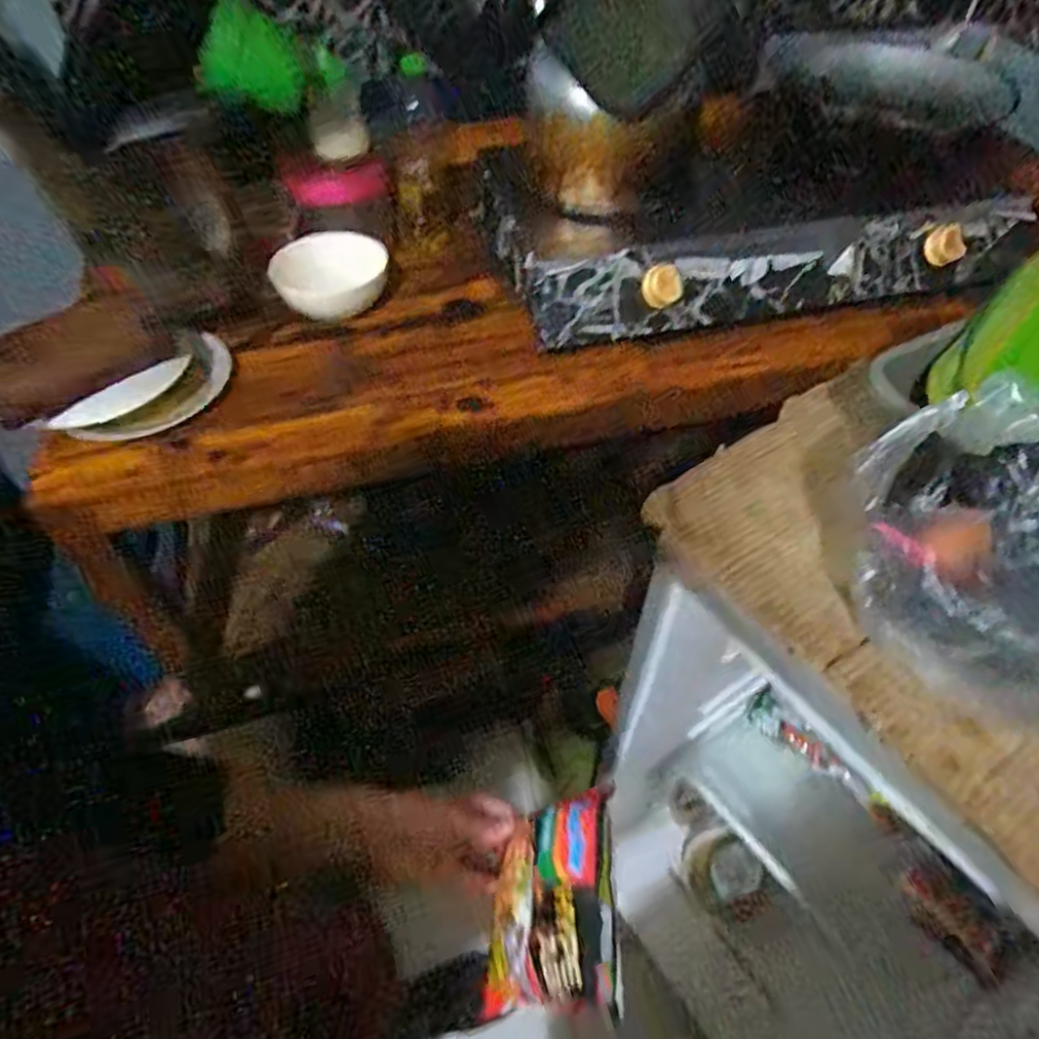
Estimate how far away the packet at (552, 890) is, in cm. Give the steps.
Opposite edges: (556, 801), (559, 1008)
Physical size ~ 14.1 cm
Size in pixels = sqrt((559 - 556)**2 + (1008 - 801)**2) = 207 px
Focal length ~ 670 px
Depth = focal length * physical size / size in pixels = 670 * 14.1 / 207 = 45.6 cm
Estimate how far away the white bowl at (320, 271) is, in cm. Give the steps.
Opposite edges: (266, 275), (388, 275)
Physical size ~ 16.6 cm
Size in pixels = 388 - 266 = 122 px
Depth = focal length * physical size / size in pixels = 670 * 16.6 / 122 = 91.2 cm
